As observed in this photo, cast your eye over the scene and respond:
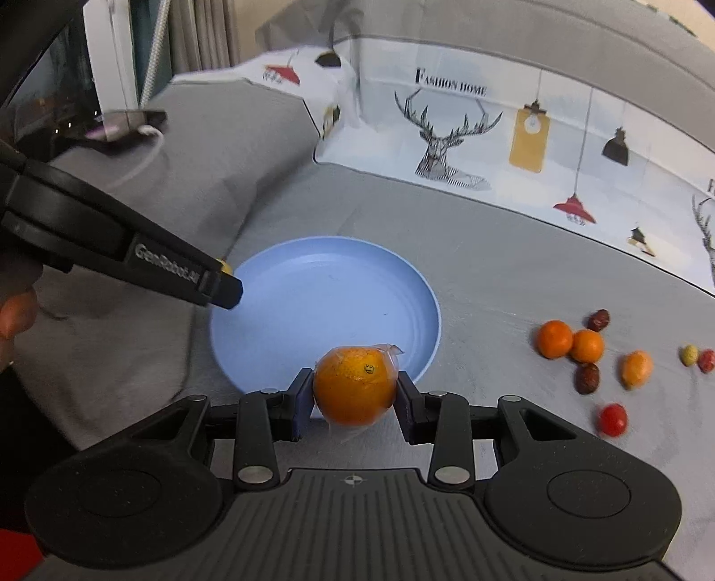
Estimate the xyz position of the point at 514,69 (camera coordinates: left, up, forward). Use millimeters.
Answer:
(-266, 389, 416)

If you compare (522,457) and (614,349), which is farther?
(614,349)

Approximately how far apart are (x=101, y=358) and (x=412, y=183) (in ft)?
1.488

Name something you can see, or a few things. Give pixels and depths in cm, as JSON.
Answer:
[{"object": "plastic-wrapped orange", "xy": [355, 385], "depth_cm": 11.9}]

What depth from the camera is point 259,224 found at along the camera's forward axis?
39.7 cm

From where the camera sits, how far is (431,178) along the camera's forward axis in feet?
1.601

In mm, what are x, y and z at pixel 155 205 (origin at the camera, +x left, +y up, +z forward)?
(175, 82, 245)

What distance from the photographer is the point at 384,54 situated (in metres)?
0.477

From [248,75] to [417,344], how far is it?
0.438 m

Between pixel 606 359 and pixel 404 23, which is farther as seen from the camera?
pixel 404 23

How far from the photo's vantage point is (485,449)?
0.219 metres

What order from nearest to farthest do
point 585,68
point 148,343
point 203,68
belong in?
point 148,343
point 585,68
point 203,68

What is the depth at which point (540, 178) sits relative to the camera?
47.2 centimetres

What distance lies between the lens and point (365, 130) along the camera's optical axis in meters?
0.556

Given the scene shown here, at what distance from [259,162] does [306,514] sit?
1.206 ft

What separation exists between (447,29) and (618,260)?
1.525ft

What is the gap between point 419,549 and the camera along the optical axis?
3.9 centimetres

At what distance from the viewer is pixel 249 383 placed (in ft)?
0.796
